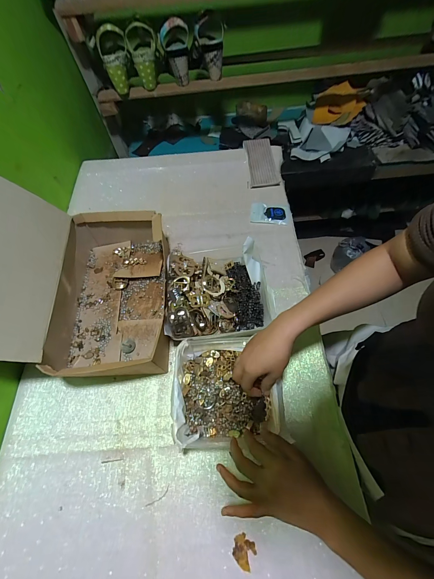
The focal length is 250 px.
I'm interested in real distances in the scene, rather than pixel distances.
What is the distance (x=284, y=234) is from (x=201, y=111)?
727 millimetres

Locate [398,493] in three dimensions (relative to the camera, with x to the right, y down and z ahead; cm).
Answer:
(17.6, 19.8, 24.8)

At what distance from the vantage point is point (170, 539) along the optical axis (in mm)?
378

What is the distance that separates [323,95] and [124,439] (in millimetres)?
1134

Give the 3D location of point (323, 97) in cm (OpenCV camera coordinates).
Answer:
(35.9, -64.7, 86.1)

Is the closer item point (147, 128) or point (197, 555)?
point (197, 555)

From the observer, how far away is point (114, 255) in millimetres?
609

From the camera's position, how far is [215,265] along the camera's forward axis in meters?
0.557

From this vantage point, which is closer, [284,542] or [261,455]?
[261,455]

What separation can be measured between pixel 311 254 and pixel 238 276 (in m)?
0.987

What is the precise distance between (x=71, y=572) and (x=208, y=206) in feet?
2.406

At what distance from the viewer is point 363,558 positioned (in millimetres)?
261

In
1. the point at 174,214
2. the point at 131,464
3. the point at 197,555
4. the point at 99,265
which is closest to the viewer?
the point at 197,555

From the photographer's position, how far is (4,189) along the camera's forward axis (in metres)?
0.448

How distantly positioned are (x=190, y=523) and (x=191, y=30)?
110.7 centimetres

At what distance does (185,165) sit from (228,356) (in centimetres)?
57.5

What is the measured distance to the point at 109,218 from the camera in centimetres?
55.3

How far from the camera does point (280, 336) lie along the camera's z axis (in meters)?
0.368

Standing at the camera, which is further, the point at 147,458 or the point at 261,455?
the point at 147,458

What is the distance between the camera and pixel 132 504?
1.316ft

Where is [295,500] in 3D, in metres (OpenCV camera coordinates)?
(0.093, 0.250, 0.302)

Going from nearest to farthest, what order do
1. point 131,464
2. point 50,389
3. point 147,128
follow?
point 131,464, point 50,389, point 147,128

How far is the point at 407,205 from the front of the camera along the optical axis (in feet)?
3.977
